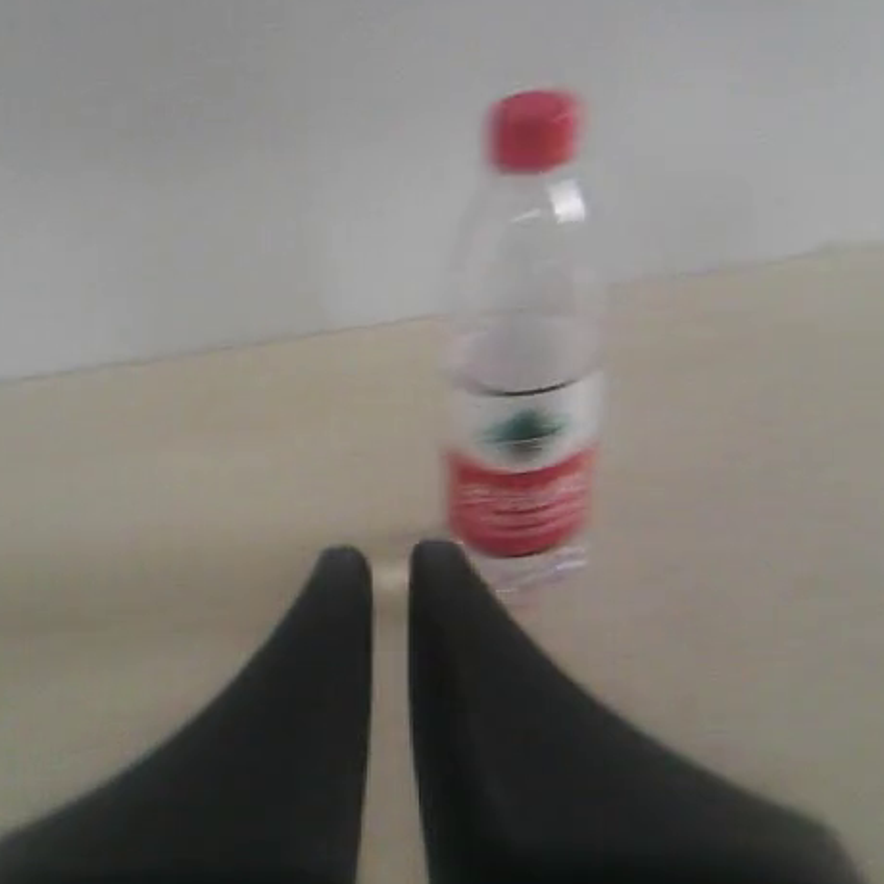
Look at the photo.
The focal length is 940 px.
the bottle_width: 2.4in
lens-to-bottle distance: 14.5in
